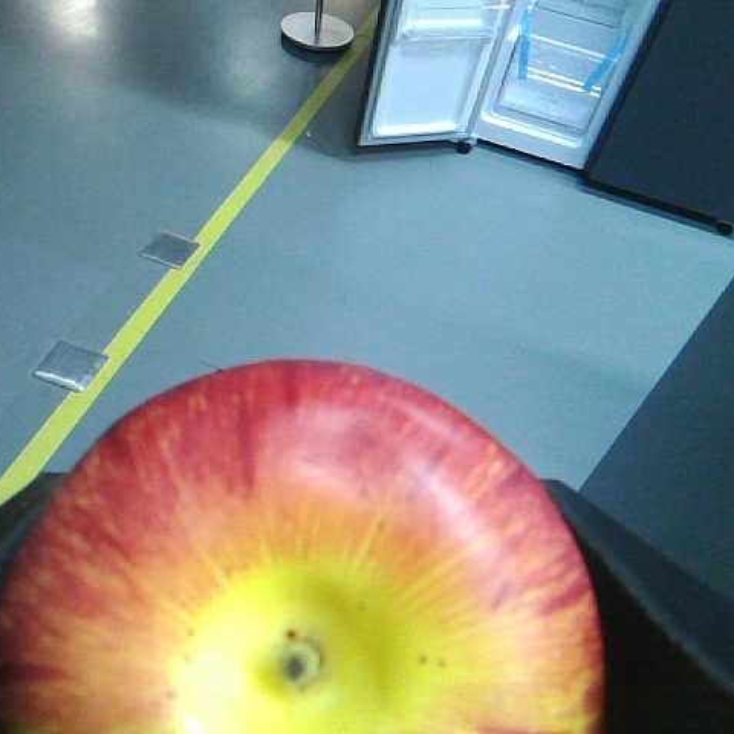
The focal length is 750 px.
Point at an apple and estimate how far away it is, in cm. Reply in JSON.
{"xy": [300, 566], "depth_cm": 8.6}
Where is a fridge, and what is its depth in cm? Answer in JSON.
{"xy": [560, 69], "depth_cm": 226.1}
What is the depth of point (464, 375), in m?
1.749
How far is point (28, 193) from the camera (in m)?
2.024
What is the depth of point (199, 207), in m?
2.070
